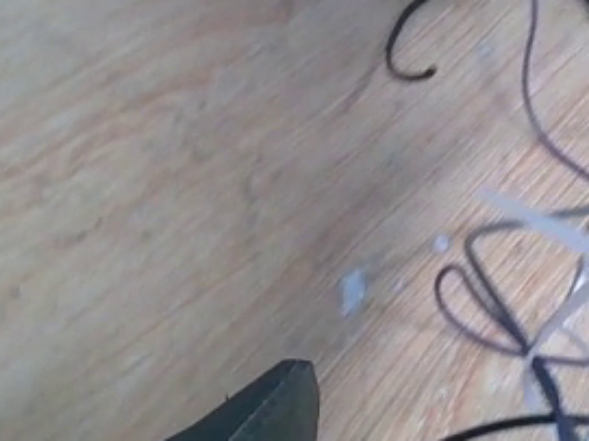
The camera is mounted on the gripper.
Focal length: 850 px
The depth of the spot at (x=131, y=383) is twenty-three centimetres.
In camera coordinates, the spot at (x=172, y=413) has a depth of twenty-three centimetres.
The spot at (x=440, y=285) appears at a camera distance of twenty-six centimetres.
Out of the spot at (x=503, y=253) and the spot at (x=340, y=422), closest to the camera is the spot at (x=340, y=422).
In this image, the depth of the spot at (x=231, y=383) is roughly twenty-three centimetres.
